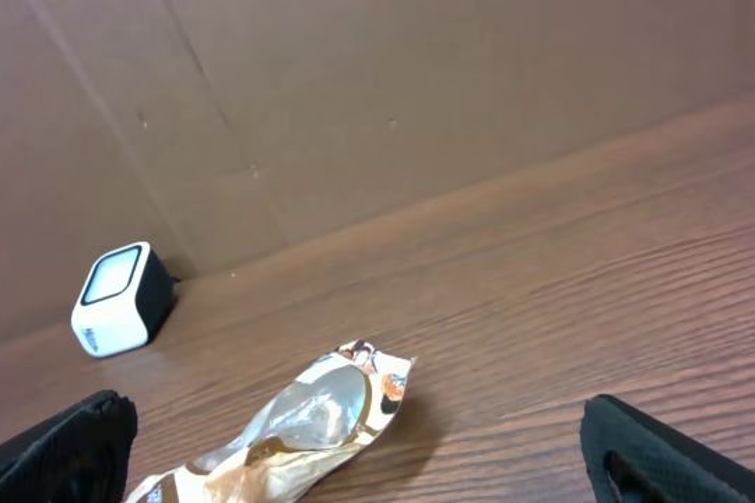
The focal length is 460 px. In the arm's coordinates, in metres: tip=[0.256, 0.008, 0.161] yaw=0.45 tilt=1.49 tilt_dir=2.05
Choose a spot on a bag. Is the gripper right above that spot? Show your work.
Bag: at (315, 411)
Going straight down, the gripper lands: below the picture
Error right in the picture ≈ -0.079 m
Error up in the picture ≈ 0.126 m
Picture right, in the arm's axes = (cos(yaw), sin(yaw)) = (cos(0.45), sin(0.45)) = (0.900, 0.435)
Picture up, in the arm's axes = (-sin(yaw), cos(yaw)) = (-0.435, 0.900)
Move = error right × picture right + error up × picture up = -0.079 × (0.900, 0.435) + 0.126 × (-0.435, 0.900) = (-0.126, 0.079) m
New position = tip + move = (0.256, 0.008) + (-0.126, 0.079) = (0.130, 0.087) m
Length of the move = √((-0.126)² + 0.079²) = 0.149 m
Lined up (within 0.02 m)? 0.149 ≥ 0.02, so no
